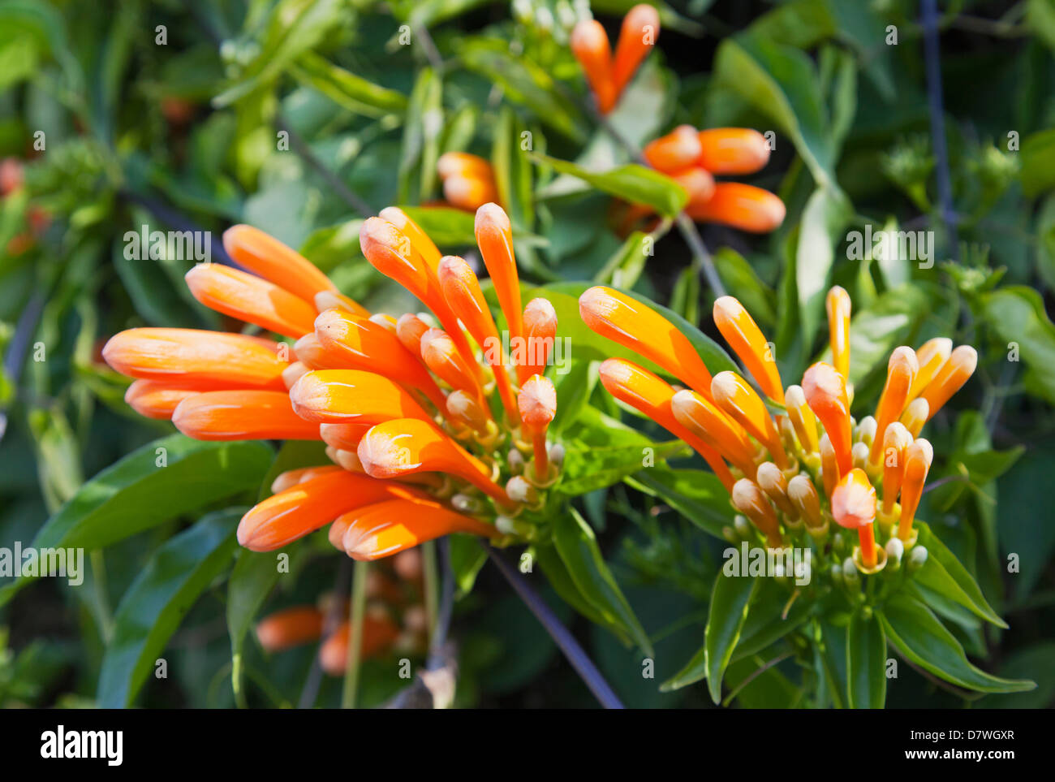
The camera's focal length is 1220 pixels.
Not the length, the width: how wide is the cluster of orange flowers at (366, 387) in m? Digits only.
0.097
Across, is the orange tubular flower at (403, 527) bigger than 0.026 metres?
no
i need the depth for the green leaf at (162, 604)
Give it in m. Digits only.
0.298
